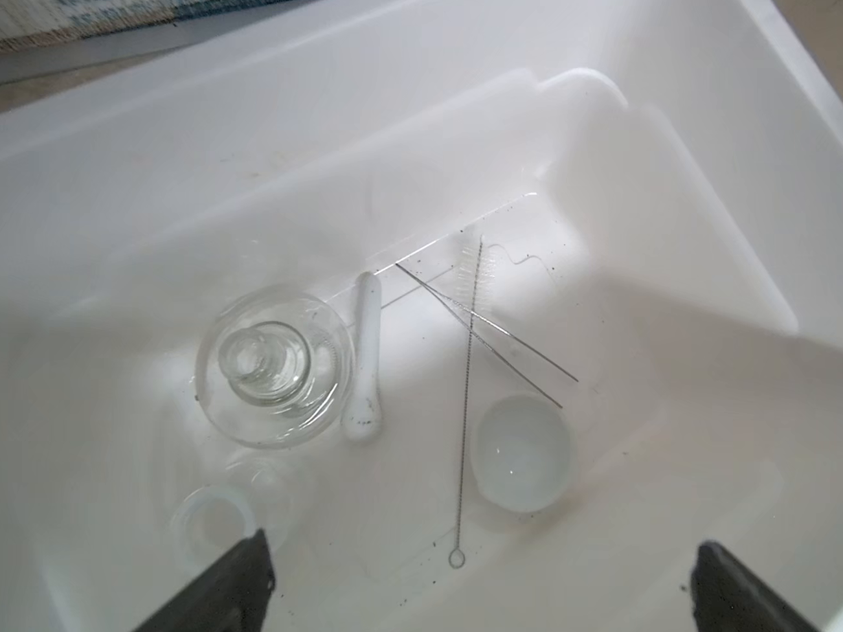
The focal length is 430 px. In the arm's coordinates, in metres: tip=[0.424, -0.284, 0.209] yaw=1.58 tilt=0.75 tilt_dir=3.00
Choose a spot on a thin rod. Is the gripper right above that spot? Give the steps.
Thin rod: at (467, 401)
Where the gripper would land: (433, 492)
Error right in the picture ≈ 0.019 m
Error up in the picture ≈ 0.052 m
Picture right, in the arm's axes = (cos(yaw), sin(yaw)) = (cos(1.58), sin(1.58)) = (-0.009, 1.000)
Picture up, in the arm's axes = (-sin(yaw), cos(yaw)) = (-1.000, -0.009)
Move = error right × picture right + error up × picture up = 0.019 × (-0.009, 1.000) + 0.052 × (-1.000, -0.009) = (-0.052, 0.019) m
Goal = tip + move = (0.424, -0.284) + (-0.052, 0.019) = (0.372, -0.265) m
Distance to move = √((-0.052)² + 0.019²) = 0.055 m
Lined up (within 0.02 m)? 0.055 ≥ 0.02, so no
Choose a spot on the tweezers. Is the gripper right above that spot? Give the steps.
Tweezers: at (505, 334)
Where the gripper would land: (433, 492)
Error right in the picture ≈ 0.046 m
Error up in the picture ≈ 0.095 m
Picture right, in the arm's axes = (cos(yaw), sin(yaw)) = (cos(1.58), sin(1.58)) = (-0.009, 1.000)
Picture up, in the arm's axes = (-sin(yaw), cos(yaw)) = (-1.000, -0.009)
Move = error right × picture right + error up × picture up = 0.046 × (-0.009, 1.000) + 0.095 × (-1.000, -0.009) = (-0.095, 0.045) m
Goal = tip + move = (0.424, -0.284) + (-0.095, 0.045) = (0.329, -0.239) m
Distance to move = √((-0.095)² + 0.045²) = 0.105 m
Lined up (within 0.02 m)? 0.105 ≥ 0.02, so no
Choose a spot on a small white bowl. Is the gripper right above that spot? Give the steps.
Small white bowl: at (523, 451)
Where the gripper would land: (433, 492)
Error right in the picture ≈ 0.056 m
Error up in the picture ≈ 0.022 m
Picture right, in the arm's axes = (cos(yaw), sin(yaw)) = (cos(1.58), sin(1.58)) = (-0.009, 1.000)
Picture up, in the arm's axes = (-sin(yaw), cos(yaw)) = (-1.000, -0.009)
Move = error right × picture right + error up × picture up = 0.056 × (-0.009, 1.000) + 0.022 × (-1.000, -0.009) = (-0.023, 0.056) m
Goal = tip + move = (0.424, -0.284) + (-0.023, 0.056) = (0.401, -0.228) m
Distance to move = √((-0.023)² + 0.056²) = 0.061 m
Lined up (within 0.02 m)? 0.061 ≥ 0.02, so no
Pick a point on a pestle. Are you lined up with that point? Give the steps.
Pestle: at (366, 353)
Where the gripper would land: (433, 492)
Error right in the picture ≈ -0.045 m
Error up in the picture ≈ 0.078 m
Picture right, in the arm's axes = (cos(yaw), sin(yaw)) = (cos(1.58), sin(1.58)) = (-0.009, 1.000)
Picture up, in the arm's axes = (-sin(yaw), cos(yaw)) = (-1.000, -0.009)
Move = error right × picture right + error up × picture up = -0.045 × (-0.009, 1.000) + 0.078 × (-1.000, -0.009) = (-0.078, -0.046) m
Goal = tip + move = (0.424, -0.284) + (-0.078, -0.046) = (0.346, -0.330) m
Distance to move = √((-0.078)² + (-0.046)²) = 0.091 m
Lined up (within 0.02 m)? 0.091 ≥ 0.02, so no
